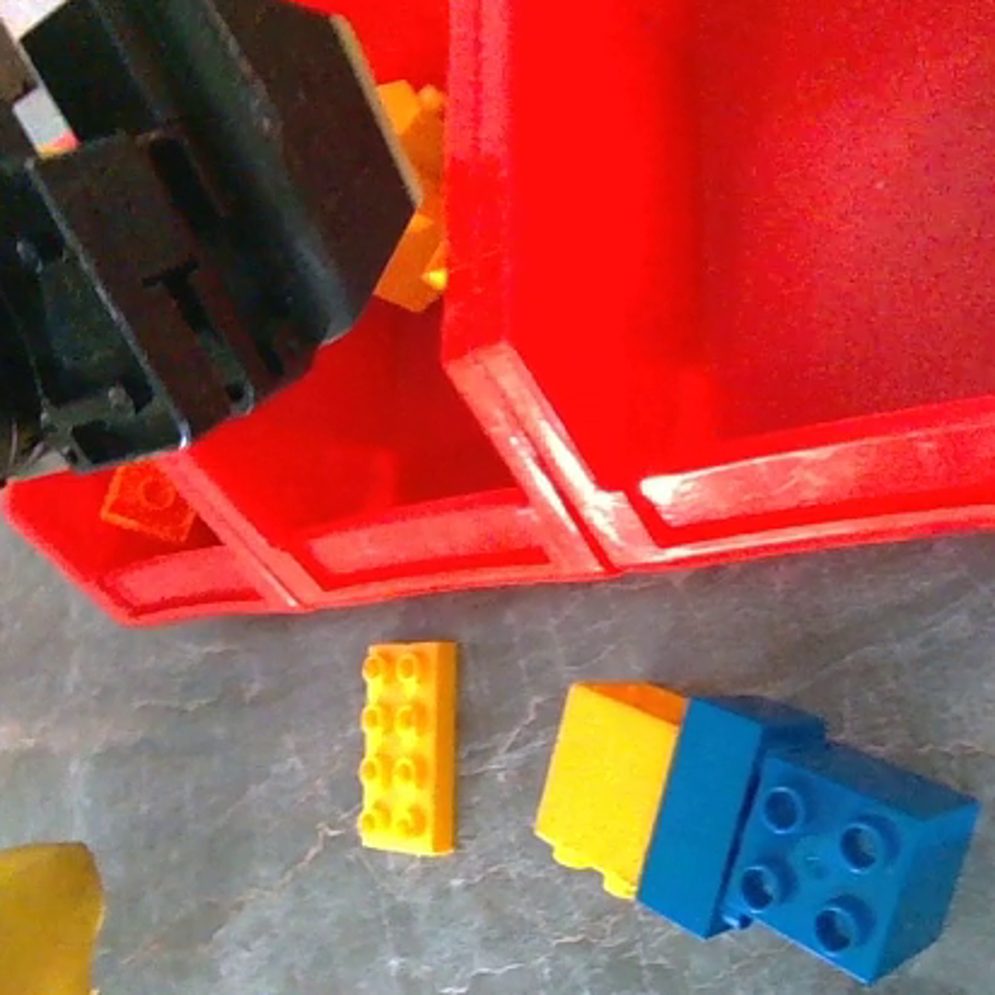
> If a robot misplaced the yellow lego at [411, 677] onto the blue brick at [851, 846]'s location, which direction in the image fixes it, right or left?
Left
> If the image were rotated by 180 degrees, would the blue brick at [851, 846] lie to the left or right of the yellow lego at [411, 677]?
Left
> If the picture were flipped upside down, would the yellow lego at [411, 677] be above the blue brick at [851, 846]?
No
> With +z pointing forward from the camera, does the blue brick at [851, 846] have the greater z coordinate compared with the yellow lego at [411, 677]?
No
